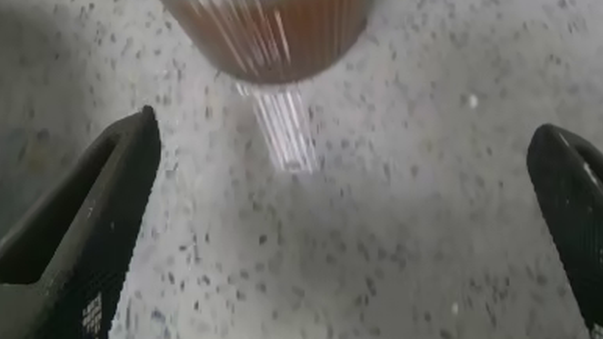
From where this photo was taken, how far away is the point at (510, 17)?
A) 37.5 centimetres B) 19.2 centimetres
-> B
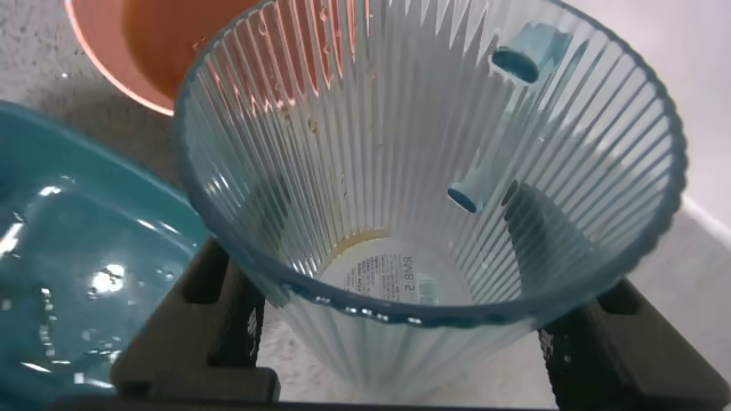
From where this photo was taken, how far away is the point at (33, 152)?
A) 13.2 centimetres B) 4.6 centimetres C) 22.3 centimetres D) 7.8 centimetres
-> C
